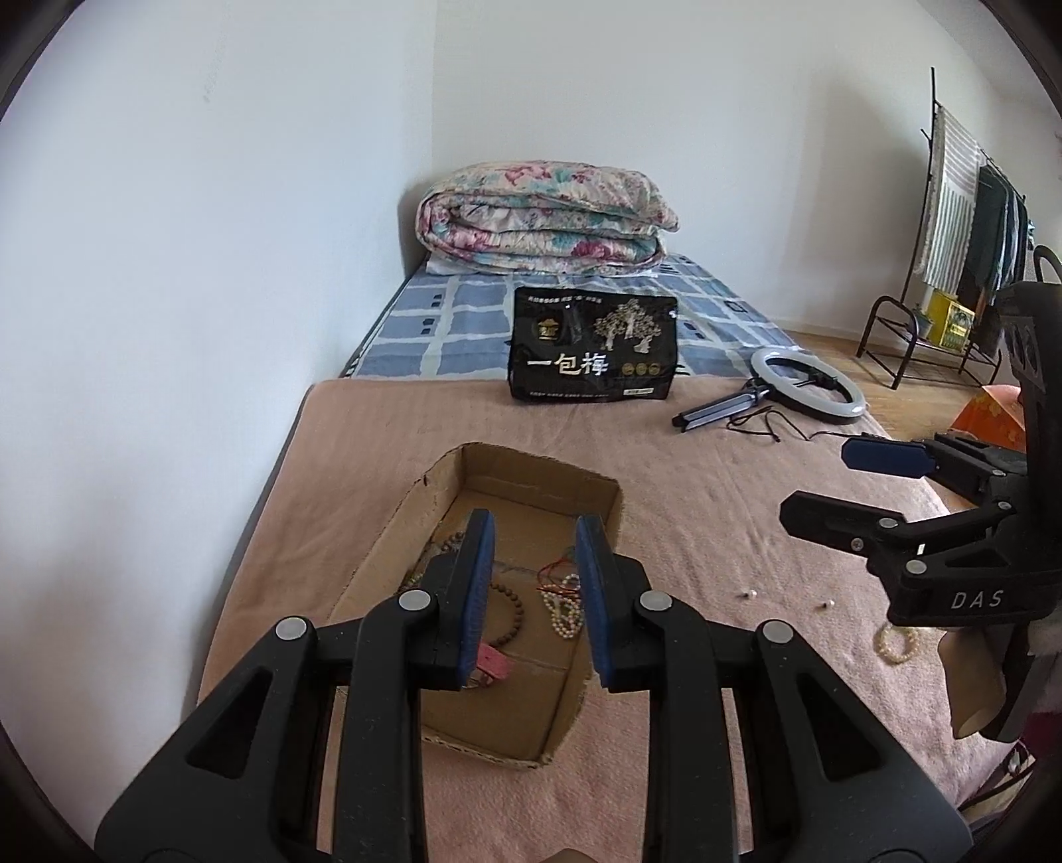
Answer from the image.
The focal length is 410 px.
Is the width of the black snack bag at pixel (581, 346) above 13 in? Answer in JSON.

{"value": false}

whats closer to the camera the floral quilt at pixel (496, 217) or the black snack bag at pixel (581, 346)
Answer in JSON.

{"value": "black snack bag"}

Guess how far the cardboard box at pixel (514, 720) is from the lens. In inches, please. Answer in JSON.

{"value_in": 9.3}

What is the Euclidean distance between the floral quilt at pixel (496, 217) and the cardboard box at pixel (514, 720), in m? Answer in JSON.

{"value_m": 1.089}

